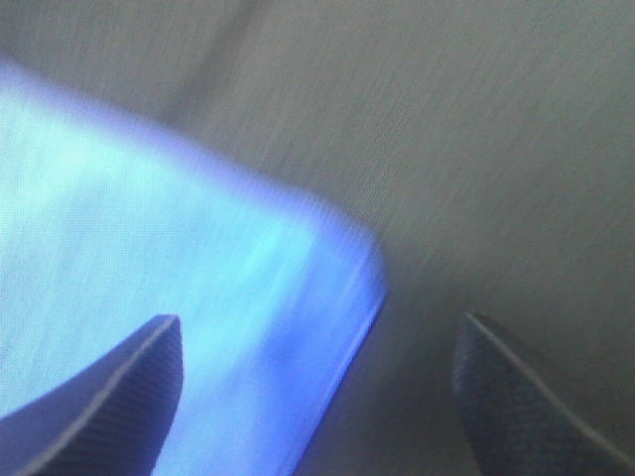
depth at pixel (338,439) ... 6.1 in.
direct distance pixel (161,40)–pixel (478,448) ... 7.3 in.
pixel (234,329) or pixel (161,40) in front ... Pixel (234,329).
estimated depth of pixel (130,226) ... 6.9 in.
